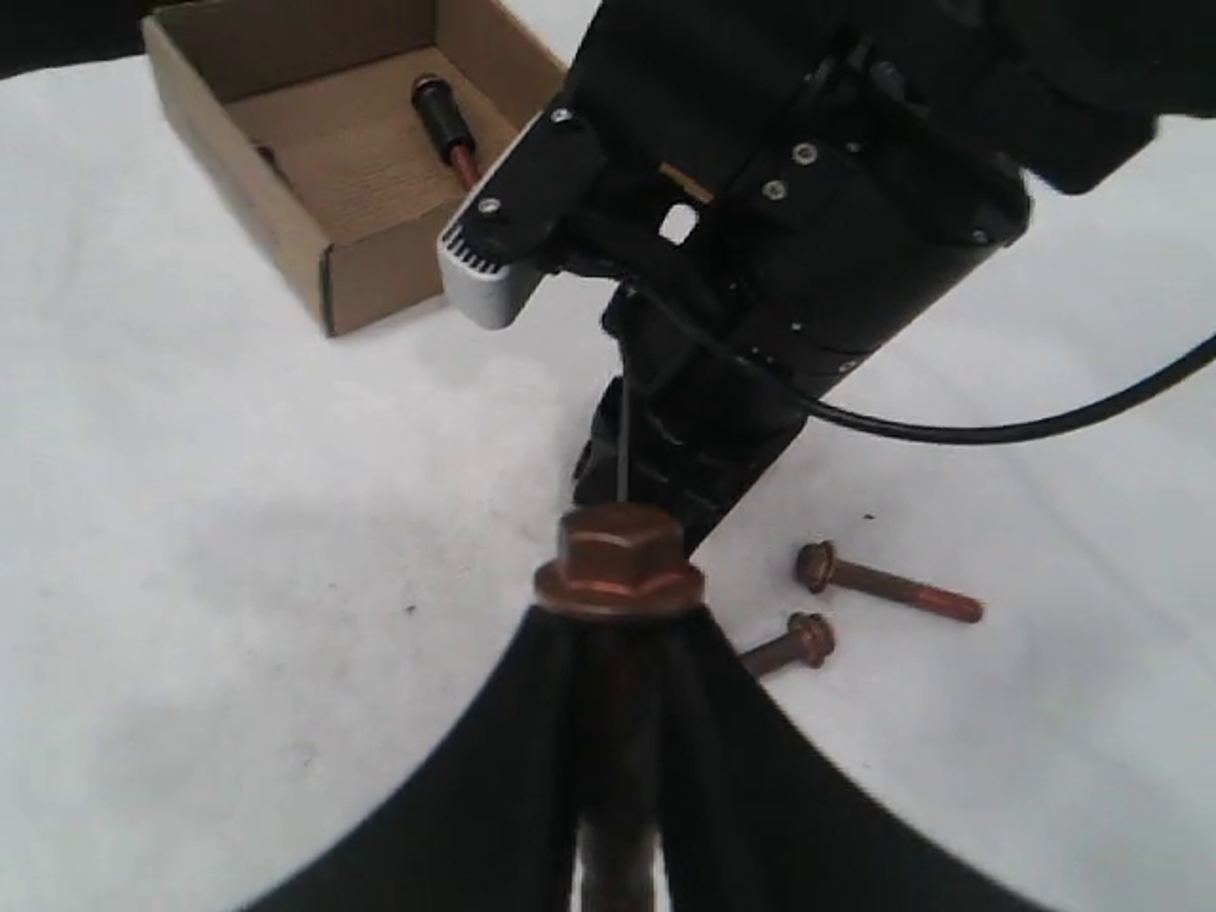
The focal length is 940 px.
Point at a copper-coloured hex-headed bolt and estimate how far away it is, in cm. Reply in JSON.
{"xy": [618, 565], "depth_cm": 10.7}
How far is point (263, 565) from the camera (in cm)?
31.9
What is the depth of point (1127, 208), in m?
0.52
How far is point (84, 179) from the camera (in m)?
0.41
